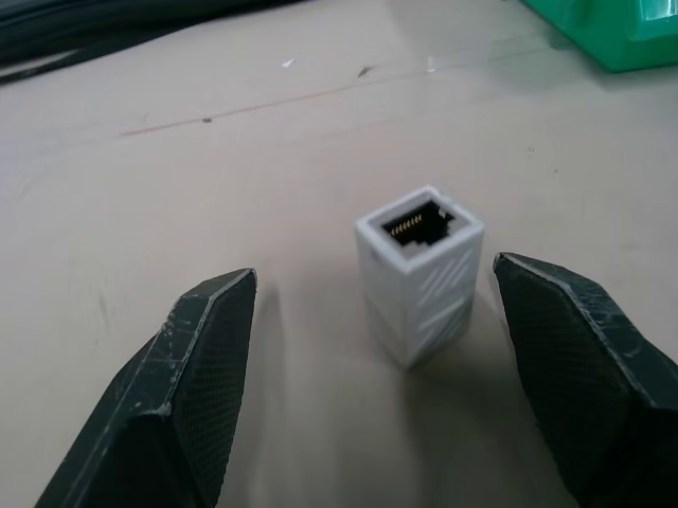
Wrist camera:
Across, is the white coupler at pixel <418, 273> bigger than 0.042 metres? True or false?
false
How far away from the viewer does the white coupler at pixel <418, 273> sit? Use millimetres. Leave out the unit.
77
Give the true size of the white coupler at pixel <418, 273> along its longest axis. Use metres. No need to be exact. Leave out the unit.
0.04
